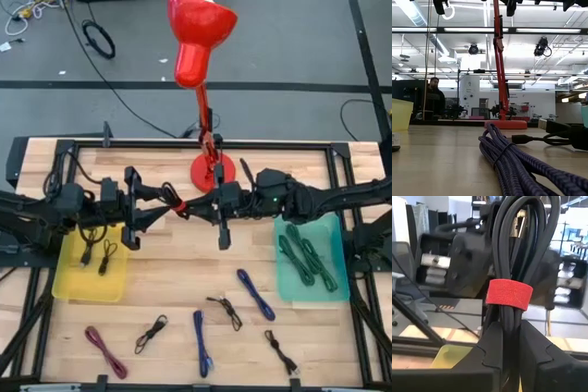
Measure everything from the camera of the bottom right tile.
How far off is the red strap located at (x=509, y=293) from whoever took this picture (cm)? Roughly is fine. Spell it out.
Answer: ten centimetres
Tell me the actual length of the red strap located at (x=509, y=293). Report lengths in cm. Roughly is fine. Spell it out.
Answer: two centimetres
